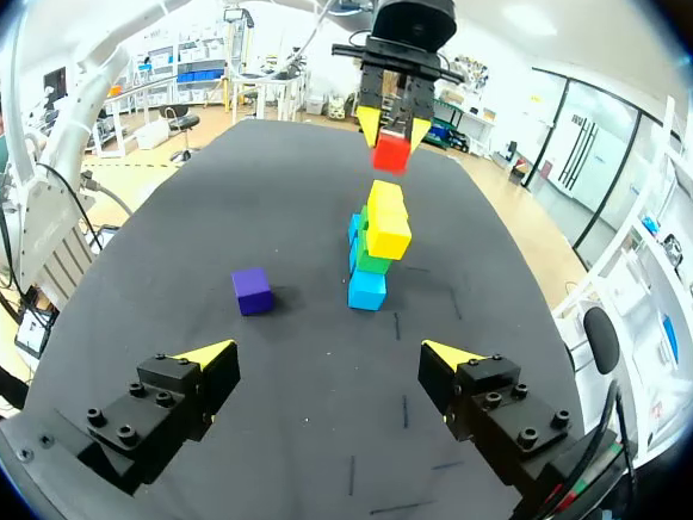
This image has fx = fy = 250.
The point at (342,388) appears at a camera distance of 19.1 cm.
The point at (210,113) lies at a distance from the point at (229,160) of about 376.2 cm.
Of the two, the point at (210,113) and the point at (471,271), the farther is the point at (210,113).
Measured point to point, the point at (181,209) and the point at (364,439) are 35.8 cm apart.
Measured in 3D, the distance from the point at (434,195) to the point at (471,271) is 20.9 cm.
